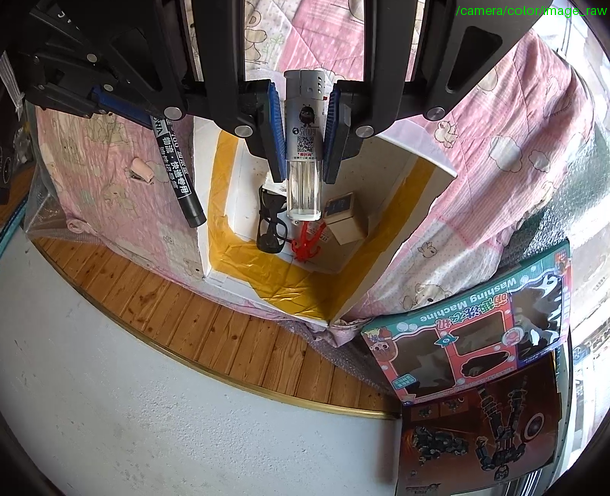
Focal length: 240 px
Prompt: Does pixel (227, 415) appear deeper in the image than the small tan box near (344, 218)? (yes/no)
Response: yes

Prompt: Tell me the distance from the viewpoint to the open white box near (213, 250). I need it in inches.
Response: about 14.2 inches

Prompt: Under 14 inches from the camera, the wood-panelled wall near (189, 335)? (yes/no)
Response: no

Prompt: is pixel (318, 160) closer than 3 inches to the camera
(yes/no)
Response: no

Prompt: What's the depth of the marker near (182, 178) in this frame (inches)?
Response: about 5.3 inches

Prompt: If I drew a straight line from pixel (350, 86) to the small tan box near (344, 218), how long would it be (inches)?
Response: about 9.5 inches

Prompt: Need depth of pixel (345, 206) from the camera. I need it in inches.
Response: about 12.0 inches

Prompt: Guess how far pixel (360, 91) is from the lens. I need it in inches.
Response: about 2.6 inches

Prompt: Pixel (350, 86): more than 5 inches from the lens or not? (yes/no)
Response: no

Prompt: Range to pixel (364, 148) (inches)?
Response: about 10.8 inches

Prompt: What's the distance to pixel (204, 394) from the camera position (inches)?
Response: about 18.1 inches

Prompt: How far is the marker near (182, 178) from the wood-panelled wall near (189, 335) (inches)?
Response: about 22.5 inches

